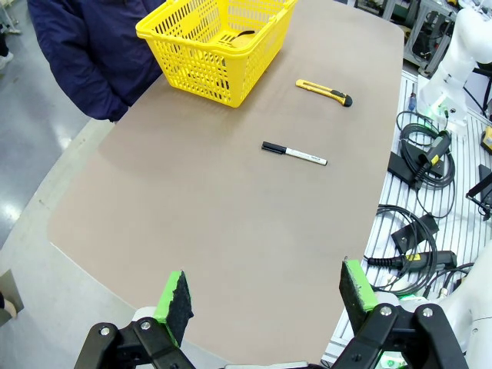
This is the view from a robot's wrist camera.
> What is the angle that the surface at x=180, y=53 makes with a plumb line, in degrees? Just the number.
7
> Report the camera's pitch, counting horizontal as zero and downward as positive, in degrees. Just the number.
64
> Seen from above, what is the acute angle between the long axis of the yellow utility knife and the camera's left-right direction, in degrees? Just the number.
28
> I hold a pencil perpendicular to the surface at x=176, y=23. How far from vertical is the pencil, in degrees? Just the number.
79
